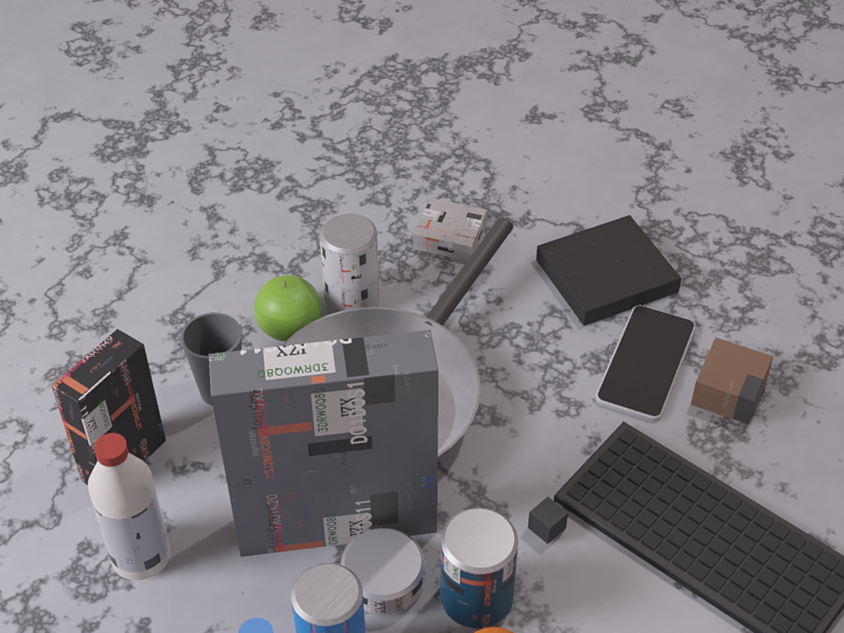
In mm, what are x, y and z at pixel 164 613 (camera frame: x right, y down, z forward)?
(-259, 299, 1396)

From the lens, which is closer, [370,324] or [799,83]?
[370,324]

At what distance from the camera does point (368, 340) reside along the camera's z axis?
1286 mm

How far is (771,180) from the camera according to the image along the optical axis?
5.989 ft

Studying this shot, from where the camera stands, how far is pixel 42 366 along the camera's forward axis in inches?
63.58

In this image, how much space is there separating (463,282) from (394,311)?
89 millimetres

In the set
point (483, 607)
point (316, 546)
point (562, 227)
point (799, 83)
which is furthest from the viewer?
point (799, 83)

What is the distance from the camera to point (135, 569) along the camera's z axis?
1.407 m

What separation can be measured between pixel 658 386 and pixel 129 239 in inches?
26.95

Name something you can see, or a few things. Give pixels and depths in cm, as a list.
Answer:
- bottle (128, 510): 133.2 cm

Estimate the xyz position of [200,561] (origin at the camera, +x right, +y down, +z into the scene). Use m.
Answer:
(-0.229, 0.254, 1.437)

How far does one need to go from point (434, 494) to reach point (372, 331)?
0.913 ft

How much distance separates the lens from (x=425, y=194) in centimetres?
181.1

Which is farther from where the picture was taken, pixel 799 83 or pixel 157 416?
pixel 799 83

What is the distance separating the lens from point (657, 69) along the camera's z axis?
1984 millimetres

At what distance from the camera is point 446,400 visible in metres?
1.574

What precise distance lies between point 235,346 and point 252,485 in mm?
208

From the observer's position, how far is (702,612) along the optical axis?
1395 mm
